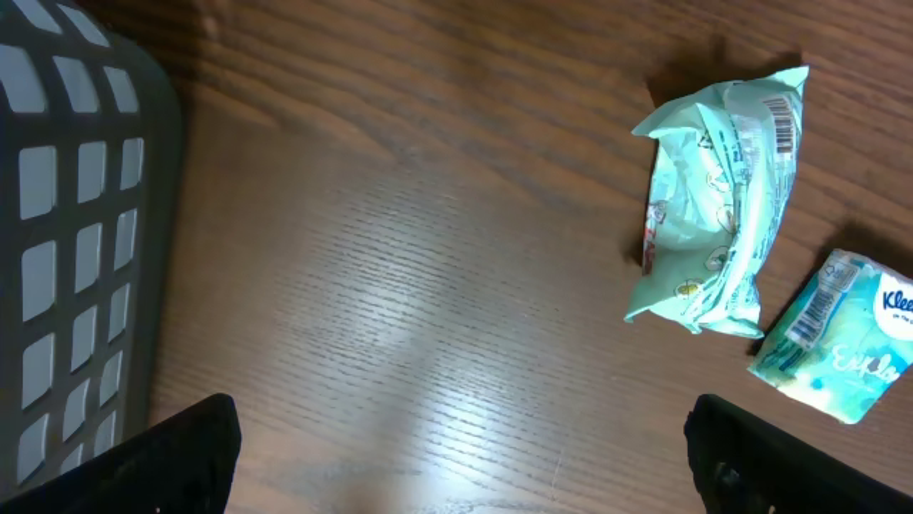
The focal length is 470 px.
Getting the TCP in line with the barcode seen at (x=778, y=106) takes thirteen centimetres right and four centimetres up.
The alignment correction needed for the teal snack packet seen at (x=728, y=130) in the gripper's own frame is eleven centimetres right and four centimetres up.
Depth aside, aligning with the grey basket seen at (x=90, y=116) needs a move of thirteen centimetres left and five centimetres up.
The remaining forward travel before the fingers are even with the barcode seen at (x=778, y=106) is thirteen centimetres.
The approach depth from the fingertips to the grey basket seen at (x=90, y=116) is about nine centimetres.
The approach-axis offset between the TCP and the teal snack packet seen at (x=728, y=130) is twelve centimetres.
